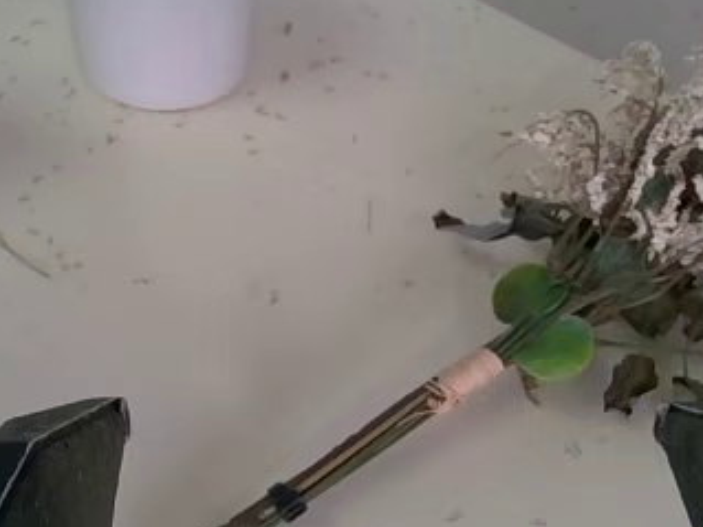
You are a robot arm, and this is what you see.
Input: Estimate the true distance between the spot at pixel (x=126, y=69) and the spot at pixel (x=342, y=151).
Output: 9.7 cm
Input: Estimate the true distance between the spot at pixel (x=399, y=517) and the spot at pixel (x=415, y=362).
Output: 6.1 cm
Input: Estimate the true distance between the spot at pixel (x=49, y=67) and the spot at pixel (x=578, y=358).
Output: 26.5 cm
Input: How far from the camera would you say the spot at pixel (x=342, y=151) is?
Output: 38.7 cm
